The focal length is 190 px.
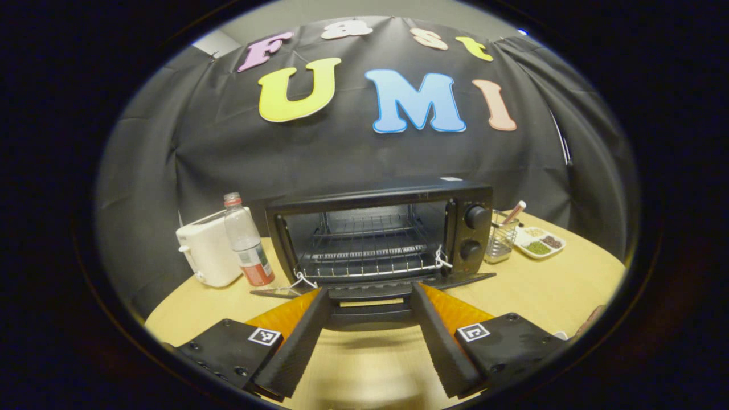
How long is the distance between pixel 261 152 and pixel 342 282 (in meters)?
0.55

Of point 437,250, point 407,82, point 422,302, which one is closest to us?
point 422,302

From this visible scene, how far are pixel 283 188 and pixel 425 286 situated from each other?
0.58 meters

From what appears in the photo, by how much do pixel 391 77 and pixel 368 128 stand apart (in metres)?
0.27

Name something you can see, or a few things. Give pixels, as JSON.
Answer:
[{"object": "wire holder", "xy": [501, 239]}, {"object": "water bottle", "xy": [246, 245]}, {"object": "white toaster", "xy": [208, 257]}, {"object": "black electric oven", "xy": [375, 227]}]

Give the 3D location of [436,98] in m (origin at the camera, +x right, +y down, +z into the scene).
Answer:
(0.270, -0.476, 0.524)

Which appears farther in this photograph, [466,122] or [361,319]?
[466,122]

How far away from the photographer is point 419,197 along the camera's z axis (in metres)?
0.24

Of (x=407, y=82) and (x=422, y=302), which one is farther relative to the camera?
(x=407, y=82)

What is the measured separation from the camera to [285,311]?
0.10 meters

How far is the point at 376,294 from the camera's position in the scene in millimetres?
154

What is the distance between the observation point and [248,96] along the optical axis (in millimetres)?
487

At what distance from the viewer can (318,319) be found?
0.348 feet

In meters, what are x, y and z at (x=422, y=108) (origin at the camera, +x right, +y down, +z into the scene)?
(0.208, -0.412, 0.535)

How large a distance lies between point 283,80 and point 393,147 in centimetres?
54.3

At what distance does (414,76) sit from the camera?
505mm

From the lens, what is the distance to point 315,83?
0.50 metres

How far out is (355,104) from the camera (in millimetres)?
530
